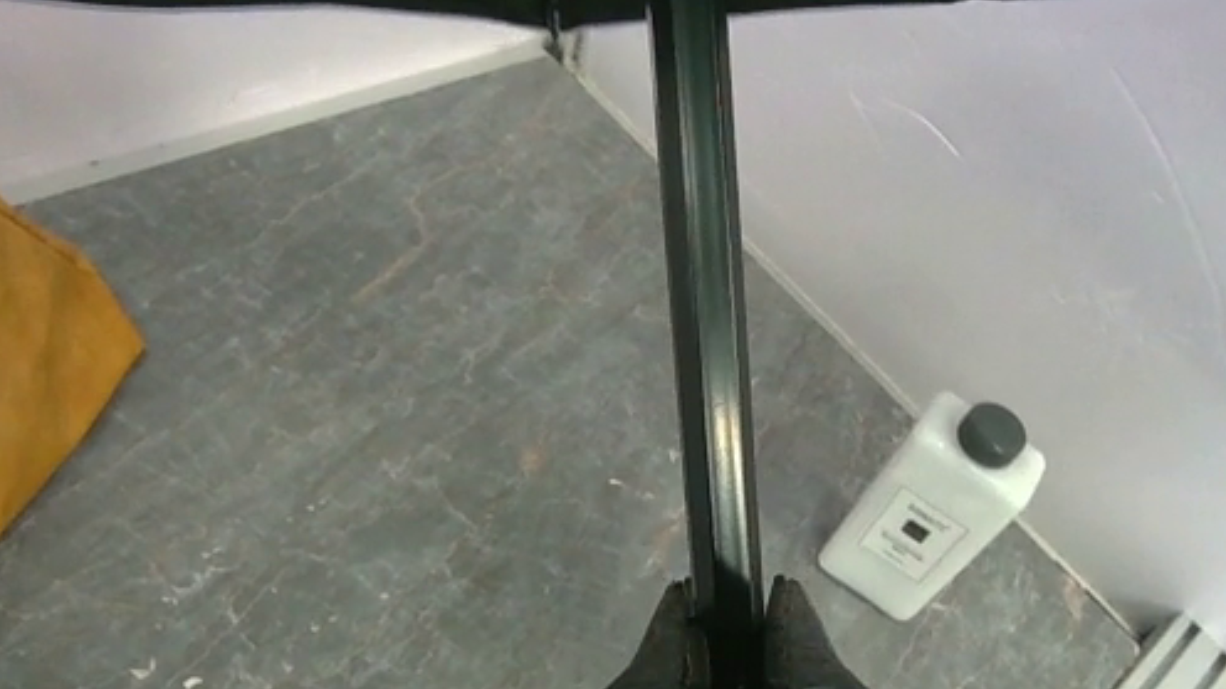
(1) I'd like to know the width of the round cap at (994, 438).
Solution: Probably around 3.4 centimeters.
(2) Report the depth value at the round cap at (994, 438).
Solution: Roughly 51.5 centimeters from the viewpoint.
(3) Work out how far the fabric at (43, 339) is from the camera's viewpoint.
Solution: The fabric at (43, 339) sits about 51.8 centimeters away.
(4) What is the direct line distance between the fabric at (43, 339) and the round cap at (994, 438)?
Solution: I'd say 51.6 centimeters.
